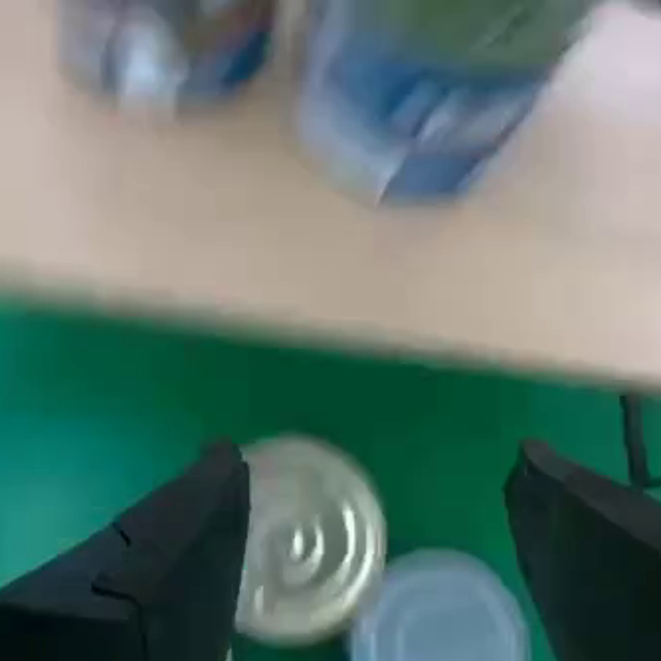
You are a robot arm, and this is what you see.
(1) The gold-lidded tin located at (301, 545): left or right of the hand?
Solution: left
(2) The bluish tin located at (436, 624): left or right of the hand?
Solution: right
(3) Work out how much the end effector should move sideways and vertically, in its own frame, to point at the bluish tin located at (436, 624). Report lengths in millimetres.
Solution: 44 millimetres to the right, then 159 millimetres down
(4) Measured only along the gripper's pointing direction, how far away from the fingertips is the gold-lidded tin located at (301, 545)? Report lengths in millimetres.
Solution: about 149 millimetres
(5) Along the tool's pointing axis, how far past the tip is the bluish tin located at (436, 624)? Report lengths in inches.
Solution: about 5.5 inches
